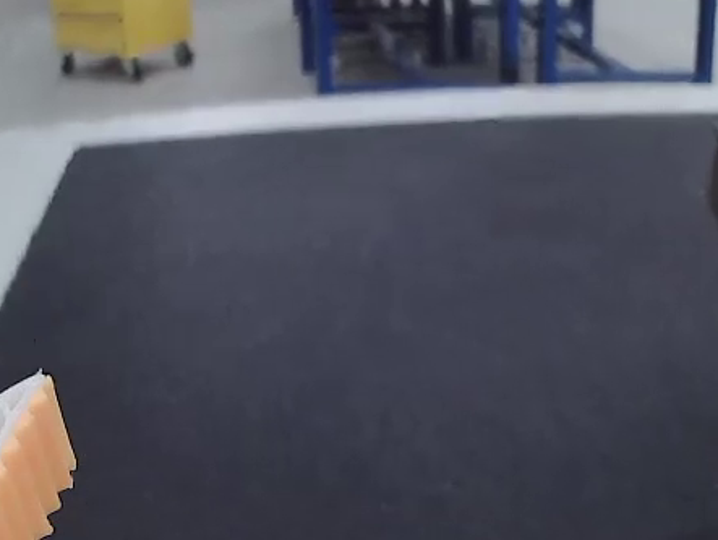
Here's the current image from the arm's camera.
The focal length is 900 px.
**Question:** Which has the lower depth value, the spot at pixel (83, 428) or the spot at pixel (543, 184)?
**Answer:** The spot at pixel (83, 428).

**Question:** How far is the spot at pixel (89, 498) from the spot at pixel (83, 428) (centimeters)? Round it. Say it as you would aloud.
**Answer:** Seven centimetres.

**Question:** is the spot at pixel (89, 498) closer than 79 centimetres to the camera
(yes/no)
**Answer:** Yes.

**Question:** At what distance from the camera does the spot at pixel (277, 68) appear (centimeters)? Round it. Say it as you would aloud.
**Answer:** Four hundred ninety-six centimetres.

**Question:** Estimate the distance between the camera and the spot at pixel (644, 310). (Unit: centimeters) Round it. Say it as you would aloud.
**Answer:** Fifty-nine centimetres.

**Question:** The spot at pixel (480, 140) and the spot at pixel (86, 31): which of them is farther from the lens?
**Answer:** The spot at pixel (86, 31).

